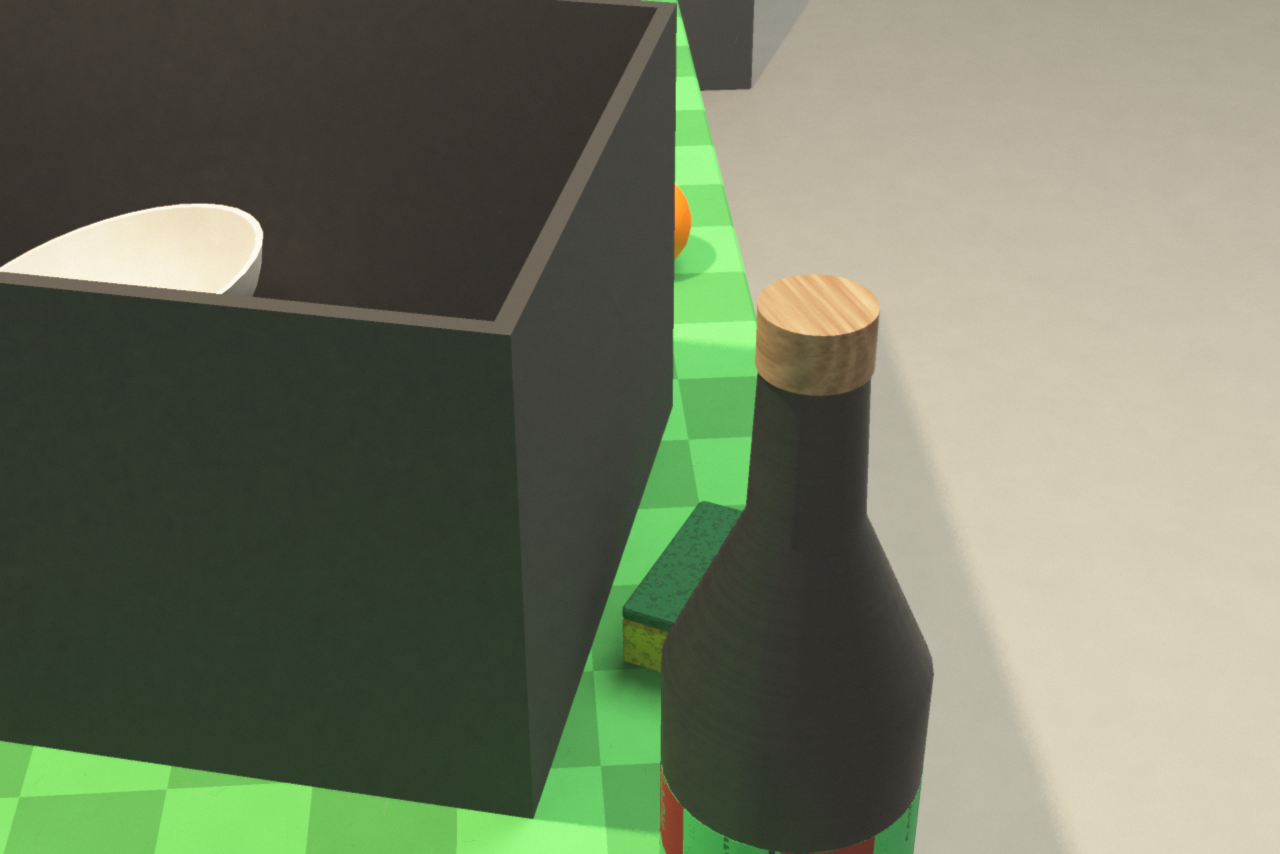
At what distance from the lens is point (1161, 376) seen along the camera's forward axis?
2277mm

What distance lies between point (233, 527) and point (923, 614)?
51.80 inches

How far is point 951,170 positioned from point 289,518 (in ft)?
7.278

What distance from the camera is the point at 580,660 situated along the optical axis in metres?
0.782

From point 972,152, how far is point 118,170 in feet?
6.691

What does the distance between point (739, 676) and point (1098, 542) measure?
5.199ft

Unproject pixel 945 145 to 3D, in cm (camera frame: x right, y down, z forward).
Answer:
(46.8, -43.2, 282.9)

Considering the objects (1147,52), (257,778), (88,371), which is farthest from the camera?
(1147,52)

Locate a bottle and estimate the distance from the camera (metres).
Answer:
[799, 620], 0.478 metres

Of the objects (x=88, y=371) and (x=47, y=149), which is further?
(x=47, y=149)

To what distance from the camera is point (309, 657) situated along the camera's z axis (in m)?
0.695

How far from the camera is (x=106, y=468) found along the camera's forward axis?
66.3 centimetres

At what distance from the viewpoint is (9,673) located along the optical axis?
2.405ft

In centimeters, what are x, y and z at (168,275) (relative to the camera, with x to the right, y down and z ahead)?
(-21.7, -7.0, 84.9)

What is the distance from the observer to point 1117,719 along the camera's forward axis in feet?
5.796

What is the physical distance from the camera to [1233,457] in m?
2.132

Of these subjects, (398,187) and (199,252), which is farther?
(398,187)

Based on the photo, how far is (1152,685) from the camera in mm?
1807
